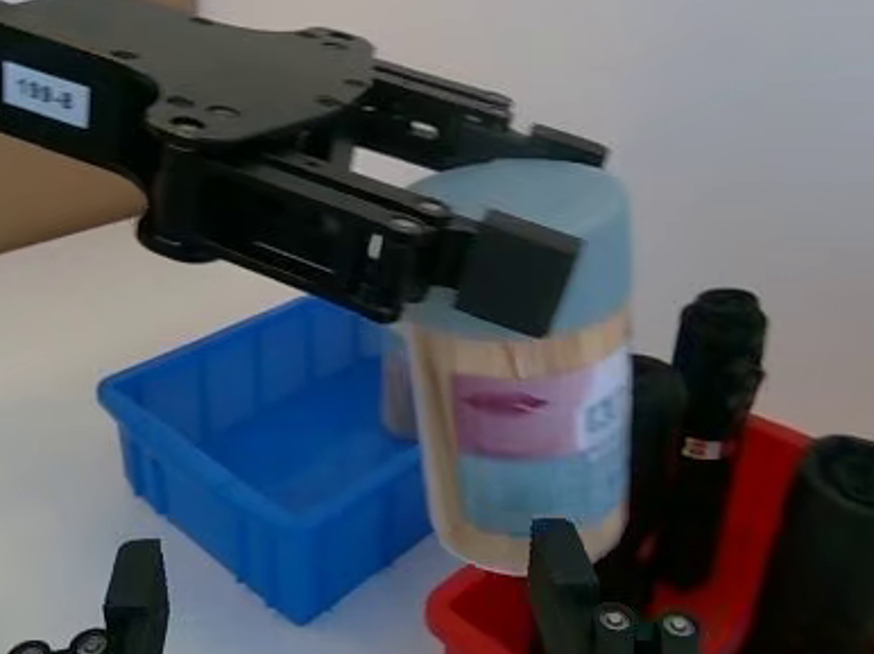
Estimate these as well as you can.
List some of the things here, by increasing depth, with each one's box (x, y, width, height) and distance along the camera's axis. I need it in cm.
translucent plastic container: [401, 161, 231, 412], 17.9 cm
black cylindrical bottle: [595, 355, 91, 256], 33.5 cm
black cylindrical bottle: [657, 290, 111, 298], 40.2 cm
blue plastic bin: [100, 299, 330, 326], 58.1 cm

